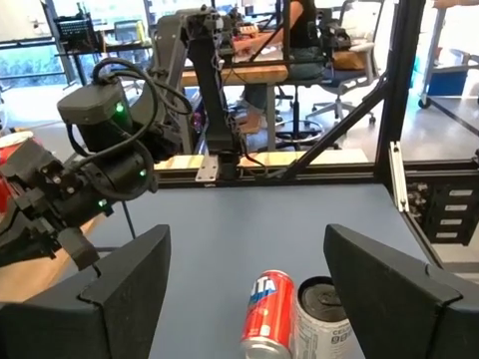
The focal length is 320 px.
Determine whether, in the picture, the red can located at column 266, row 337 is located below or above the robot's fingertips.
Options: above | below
below
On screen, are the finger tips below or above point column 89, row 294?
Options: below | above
above
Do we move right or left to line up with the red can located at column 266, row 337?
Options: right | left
right
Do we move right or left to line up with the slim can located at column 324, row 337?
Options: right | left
right
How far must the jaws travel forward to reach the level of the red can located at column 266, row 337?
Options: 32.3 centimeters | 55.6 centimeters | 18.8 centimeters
18.8 centimeters
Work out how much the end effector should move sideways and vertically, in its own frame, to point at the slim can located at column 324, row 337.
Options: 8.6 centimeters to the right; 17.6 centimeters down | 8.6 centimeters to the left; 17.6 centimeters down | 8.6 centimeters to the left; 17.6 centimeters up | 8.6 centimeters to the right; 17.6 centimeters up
8.6 centimeters to the right; 17.6 centimeters down
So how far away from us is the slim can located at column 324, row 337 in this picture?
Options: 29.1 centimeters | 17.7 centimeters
29.1 centimeters
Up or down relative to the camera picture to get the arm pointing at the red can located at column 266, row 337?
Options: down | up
down
